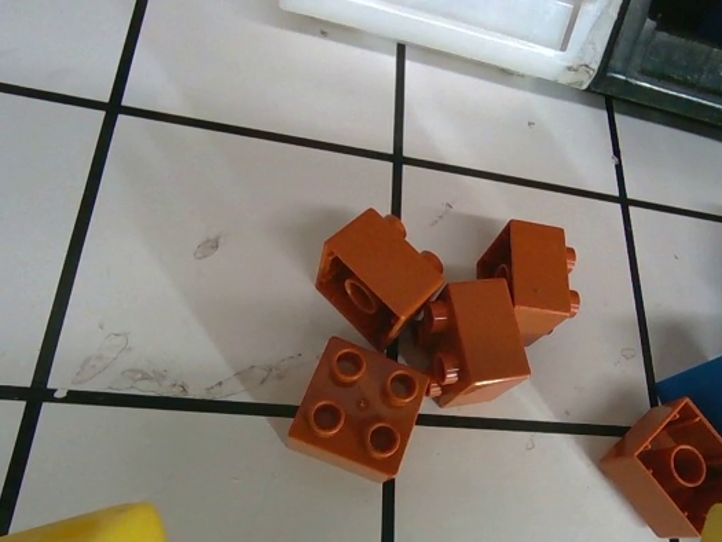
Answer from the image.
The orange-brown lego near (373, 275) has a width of 3.2 cm.
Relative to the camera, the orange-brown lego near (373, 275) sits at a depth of 15.4 cm.
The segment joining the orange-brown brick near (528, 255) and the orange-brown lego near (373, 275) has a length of 5.1 cm.
